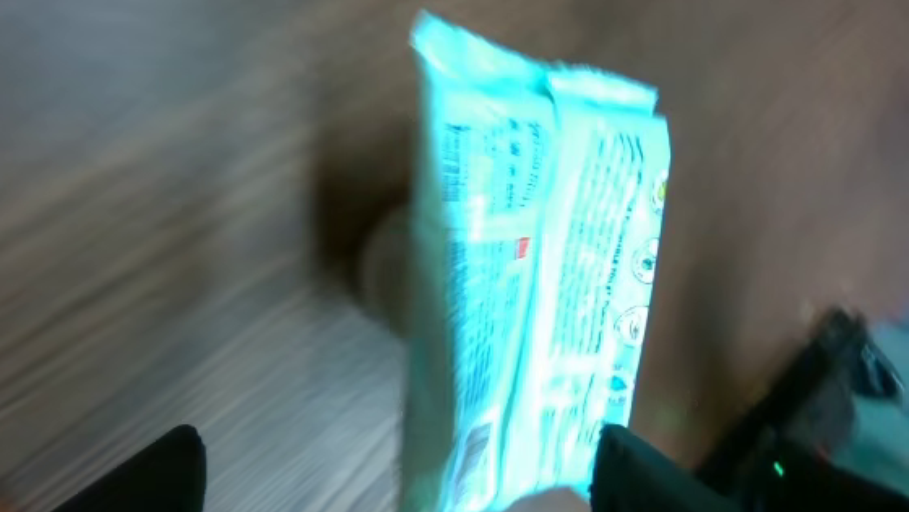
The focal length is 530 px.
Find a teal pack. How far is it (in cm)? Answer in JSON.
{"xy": [542, 163], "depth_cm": 12.3}
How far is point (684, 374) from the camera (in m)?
0.338
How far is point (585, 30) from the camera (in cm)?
25.7
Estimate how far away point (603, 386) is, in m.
0.143
